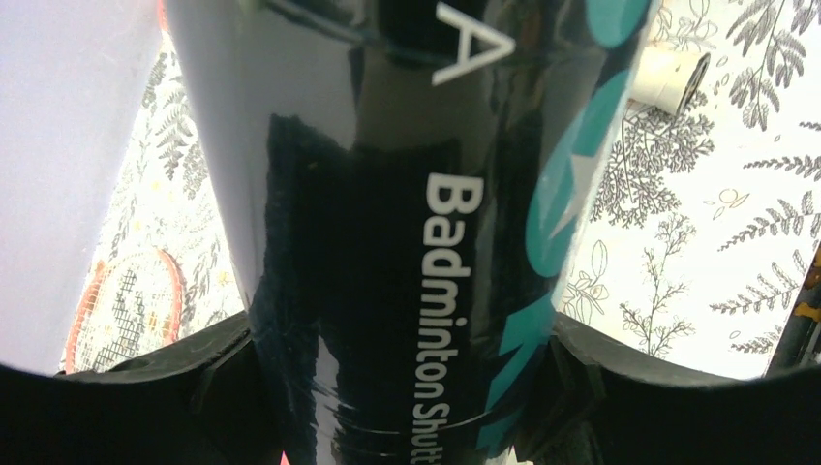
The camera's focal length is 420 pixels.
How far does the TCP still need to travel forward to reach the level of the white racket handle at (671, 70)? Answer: 11.5 centimeters
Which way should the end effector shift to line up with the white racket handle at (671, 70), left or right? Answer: right
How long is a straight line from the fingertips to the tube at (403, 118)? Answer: 10.7 centimeters
